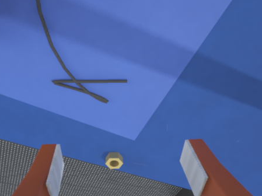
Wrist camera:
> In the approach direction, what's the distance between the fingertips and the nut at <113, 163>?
7.7 in.
